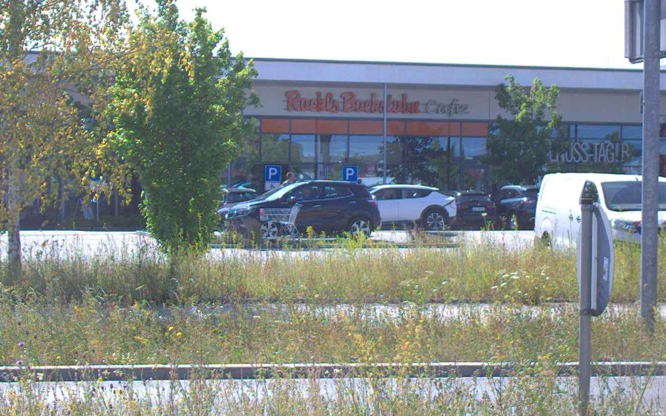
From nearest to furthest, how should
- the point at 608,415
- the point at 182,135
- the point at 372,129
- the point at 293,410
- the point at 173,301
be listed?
the point at 293,410, the point at 608,415, the point at 173,301, the point at 182,135, the point at 372,129

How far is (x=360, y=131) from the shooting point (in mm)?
70802

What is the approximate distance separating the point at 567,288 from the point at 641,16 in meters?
4.82

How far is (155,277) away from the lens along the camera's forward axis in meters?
18.9

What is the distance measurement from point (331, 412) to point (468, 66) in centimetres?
5981

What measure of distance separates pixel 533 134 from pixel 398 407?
59034mm

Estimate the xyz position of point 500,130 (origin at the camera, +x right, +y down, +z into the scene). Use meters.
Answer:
(7.20, -3.32, 72.75)

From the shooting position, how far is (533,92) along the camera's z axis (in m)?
66.7

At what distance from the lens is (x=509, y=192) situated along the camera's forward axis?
60.1 meters

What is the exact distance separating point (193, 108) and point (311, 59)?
39354 millimetres

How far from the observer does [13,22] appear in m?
20.2

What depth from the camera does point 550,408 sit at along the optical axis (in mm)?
8674

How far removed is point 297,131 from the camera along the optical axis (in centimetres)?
6986

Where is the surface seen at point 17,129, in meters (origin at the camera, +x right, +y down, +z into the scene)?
(-3.80, -0.94, 20.27)

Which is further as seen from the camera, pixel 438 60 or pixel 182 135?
pixel 438 60

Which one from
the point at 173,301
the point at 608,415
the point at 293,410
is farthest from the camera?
the point at 173,301

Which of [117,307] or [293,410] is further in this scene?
[117,307]

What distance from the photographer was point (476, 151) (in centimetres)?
7241

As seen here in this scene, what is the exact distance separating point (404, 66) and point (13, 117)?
46.9 meters

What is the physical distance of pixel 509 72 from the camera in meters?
67.9

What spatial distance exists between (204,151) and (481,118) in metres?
46.4

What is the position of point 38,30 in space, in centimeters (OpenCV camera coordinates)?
(-350, -209, 1995)

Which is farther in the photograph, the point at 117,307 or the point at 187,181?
the point at 187,181
